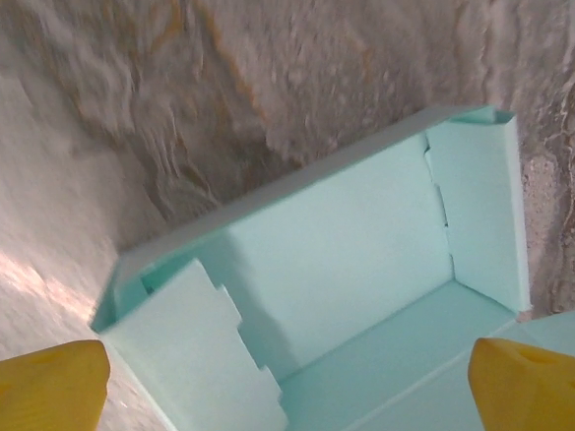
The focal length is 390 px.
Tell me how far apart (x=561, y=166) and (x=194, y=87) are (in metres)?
0.212

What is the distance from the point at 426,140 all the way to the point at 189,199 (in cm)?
11.3

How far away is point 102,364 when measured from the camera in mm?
92

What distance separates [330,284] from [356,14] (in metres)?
0.120

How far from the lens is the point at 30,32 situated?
118 millimetres

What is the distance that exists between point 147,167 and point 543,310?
0.885ft

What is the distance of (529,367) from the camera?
73mm

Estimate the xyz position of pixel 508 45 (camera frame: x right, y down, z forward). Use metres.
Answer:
(0.105, -0.081, 0.184)

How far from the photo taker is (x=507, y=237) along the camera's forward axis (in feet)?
0.552

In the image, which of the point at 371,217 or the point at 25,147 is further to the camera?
the point at 371,217

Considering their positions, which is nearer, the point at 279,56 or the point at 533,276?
the point at 279,56

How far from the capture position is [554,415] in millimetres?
66

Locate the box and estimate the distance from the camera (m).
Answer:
(291, 405), 0.184 m

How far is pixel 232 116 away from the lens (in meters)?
0.148

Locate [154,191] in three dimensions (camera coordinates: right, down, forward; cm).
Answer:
(-5.1, -0.9, 14.6)

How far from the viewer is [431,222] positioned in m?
0.200

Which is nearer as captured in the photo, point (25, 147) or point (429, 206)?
point (25, 147)

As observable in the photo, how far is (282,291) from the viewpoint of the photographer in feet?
0.595
